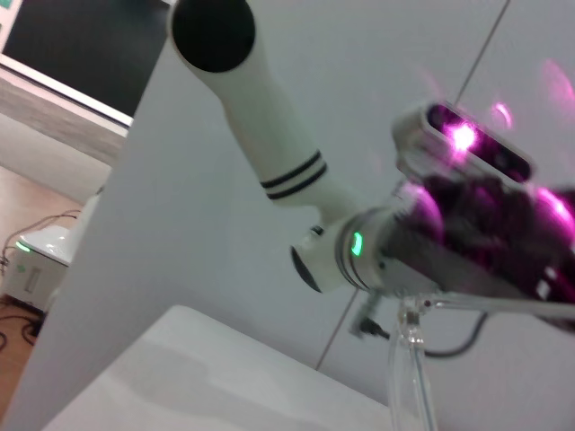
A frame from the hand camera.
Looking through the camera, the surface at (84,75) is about 3.87 m away.
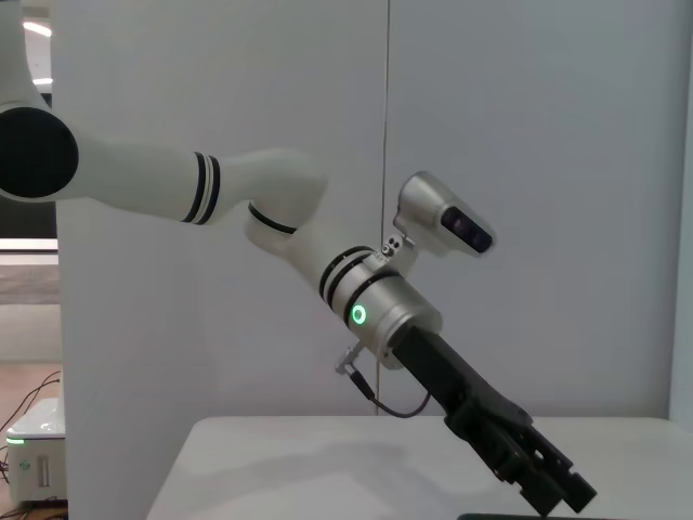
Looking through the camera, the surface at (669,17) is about 0.78 m away.
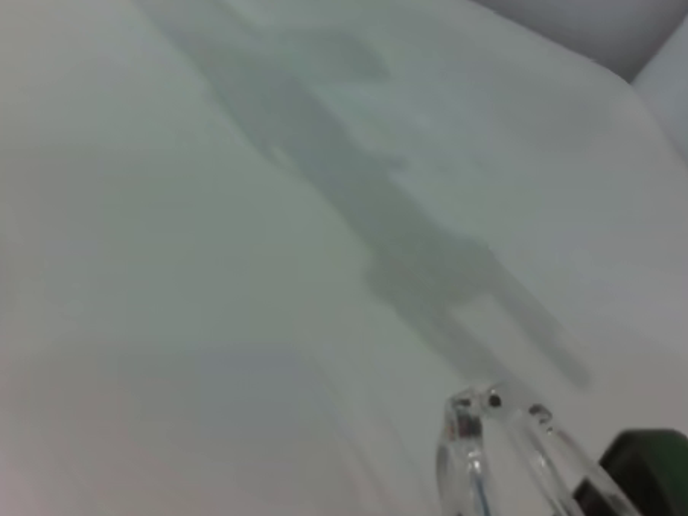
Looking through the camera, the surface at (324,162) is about 0.44 m away.
